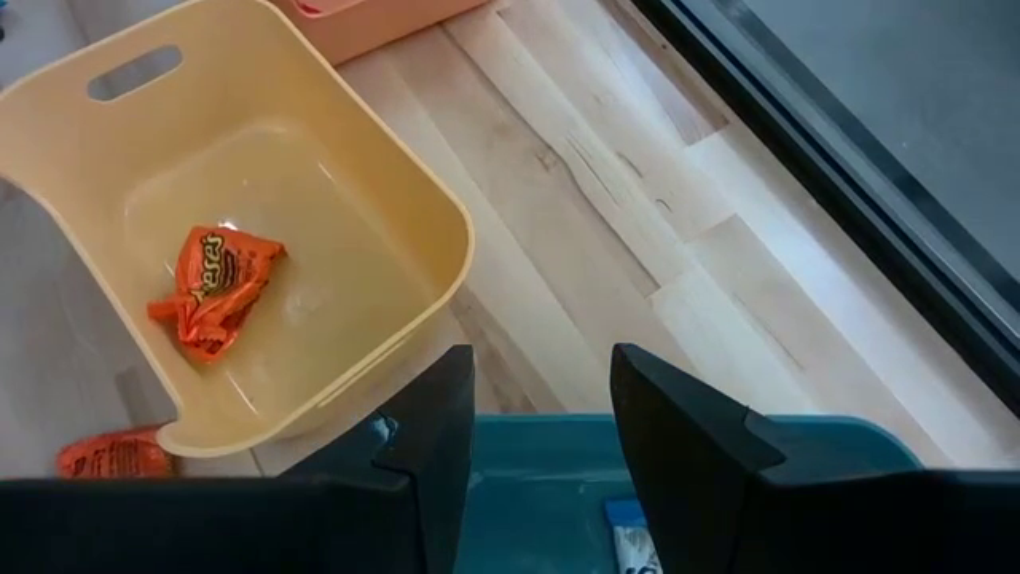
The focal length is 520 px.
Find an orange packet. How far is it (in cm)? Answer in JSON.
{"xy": [215, 287], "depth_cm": 26.0}
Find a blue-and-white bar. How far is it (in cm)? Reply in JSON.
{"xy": [631, 539], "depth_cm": 24.1}
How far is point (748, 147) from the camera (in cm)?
34.5
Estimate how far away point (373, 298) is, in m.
0.282
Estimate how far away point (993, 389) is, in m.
0.291
